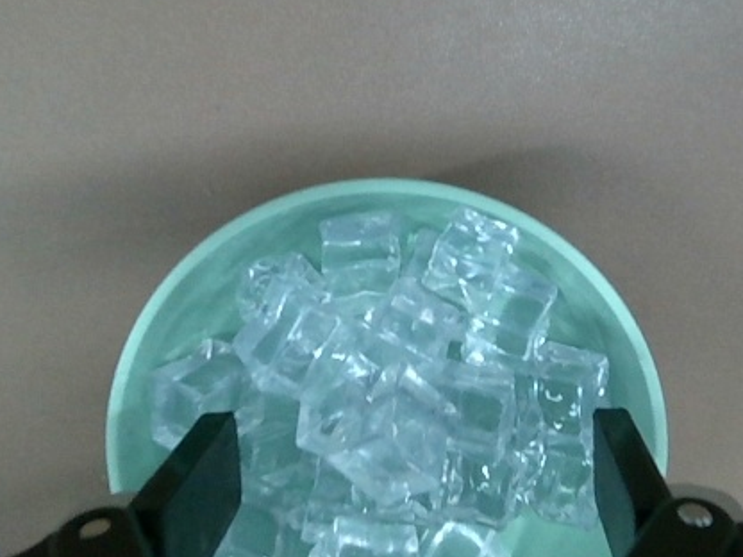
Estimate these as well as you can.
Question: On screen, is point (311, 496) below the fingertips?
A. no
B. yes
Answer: B.

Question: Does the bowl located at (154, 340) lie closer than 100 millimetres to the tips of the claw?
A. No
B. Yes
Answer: B.

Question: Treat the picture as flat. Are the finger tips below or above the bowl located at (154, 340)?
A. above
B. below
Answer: B.

